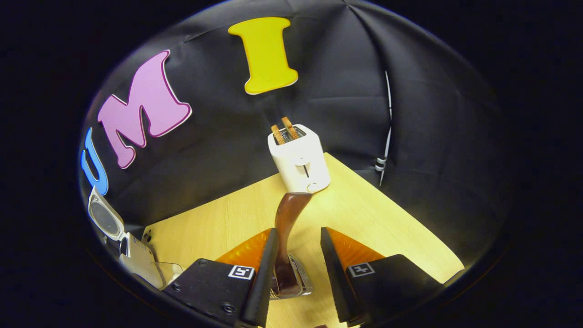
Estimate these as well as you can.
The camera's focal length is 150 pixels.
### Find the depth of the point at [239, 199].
47.0 centimetres

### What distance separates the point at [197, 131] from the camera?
34.1 centimetres

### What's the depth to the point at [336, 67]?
35.2 centimetres

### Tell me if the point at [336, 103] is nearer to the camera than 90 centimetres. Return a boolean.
True

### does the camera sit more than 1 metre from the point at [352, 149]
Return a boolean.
False

